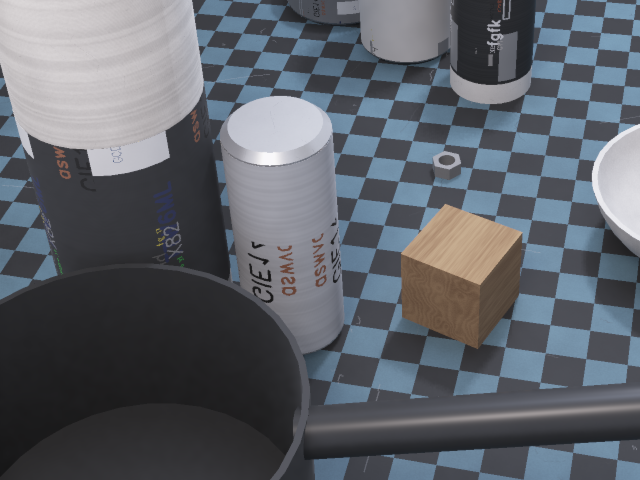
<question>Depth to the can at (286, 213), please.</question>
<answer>0.587m</answer>
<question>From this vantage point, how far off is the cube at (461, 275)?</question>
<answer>0.628m</answer>
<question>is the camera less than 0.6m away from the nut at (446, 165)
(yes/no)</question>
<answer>No</answer>
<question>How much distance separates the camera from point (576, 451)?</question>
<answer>0.598m</answer>
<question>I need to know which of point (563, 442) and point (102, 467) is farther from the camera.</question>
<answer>Point (102, 467)</answer>
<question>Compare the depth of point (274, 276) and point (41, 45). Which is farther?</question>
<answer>Point (274, 276)</answer>
